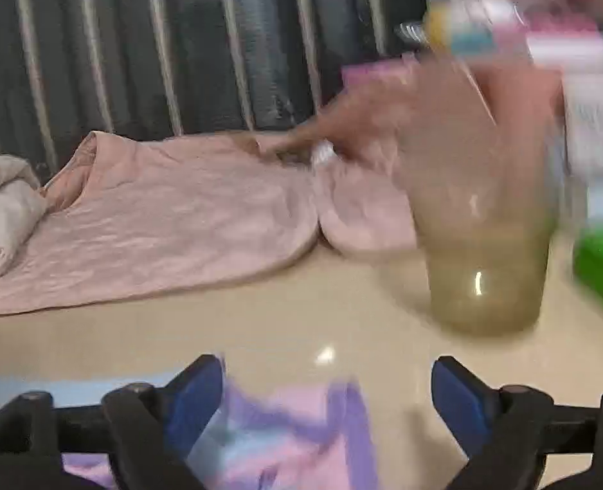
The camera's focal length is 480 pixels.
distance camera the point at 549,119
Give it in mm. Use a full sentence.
The camera's distance to the point at 549,119 comes out to 324 mm.

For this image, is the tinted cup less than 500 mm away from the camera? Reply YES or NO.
YES

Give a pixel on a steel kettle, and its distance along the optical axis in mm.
I can't find the steel kettle in this picture.

